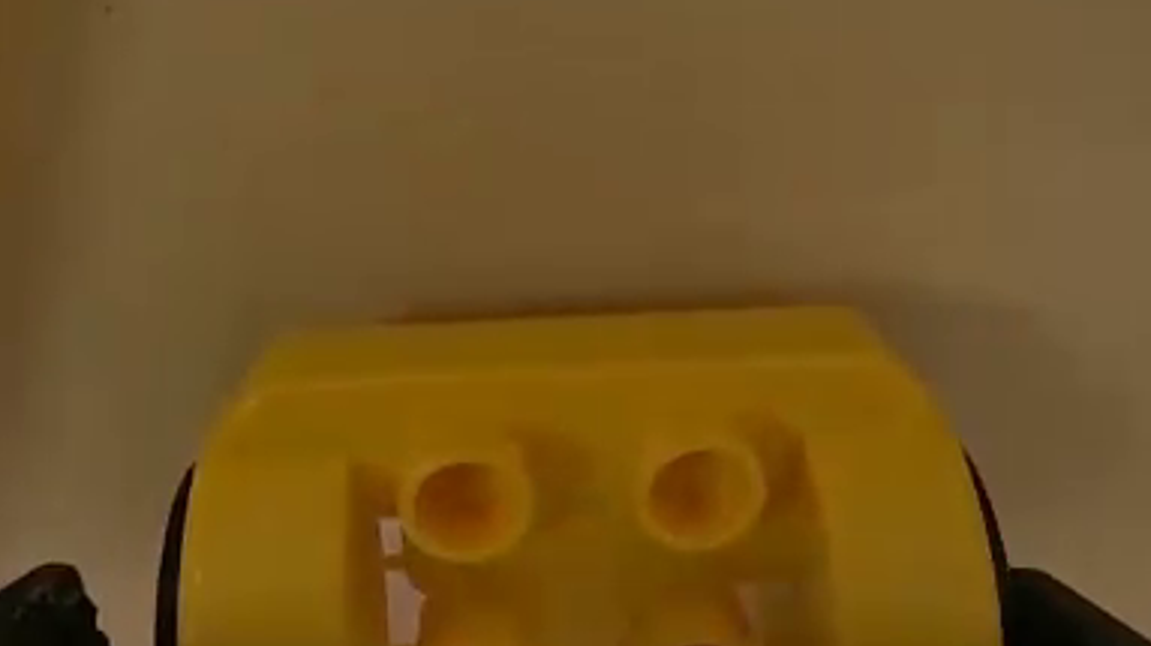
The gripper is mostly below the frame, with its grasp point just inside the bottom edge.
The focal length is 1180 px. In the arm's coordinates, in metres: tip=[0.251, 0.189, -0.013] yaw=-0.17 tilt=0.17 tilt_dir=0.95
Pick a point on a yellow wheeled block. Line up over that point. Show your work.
Yellow wheeled block: pixel (581, 602)
Going straight down, the gripper lands at: (536, 635)
Offset right in the picture: about 0.003 m
Offset up in the picture: about 0.007 m
Picture right, in the arm's axes = (cos(yaw), sin(yaw)) = (cos(-0.17), sin(-0.17)) = (0.986, -0.169)
Picture up, in the arm's axes = (-sin(yaw), cos(yaw)) = (0.169, 0.986)
Move = offset right * picture right + offset up * picture up = 0.003 * (0.986, -0.169) + 0.007 * (0.169, 0.986) = (0.004, 0.006) m
Target = tip + move = (0.251, 0.189) + (0.004, 0.006) = (0.255, 0.195) m
Length of the move = sqrt(0.004^2 + 0.006^2) = 0.007 m
Already lined up (within 0.02 m)? 0.007 < 0.02, so yes
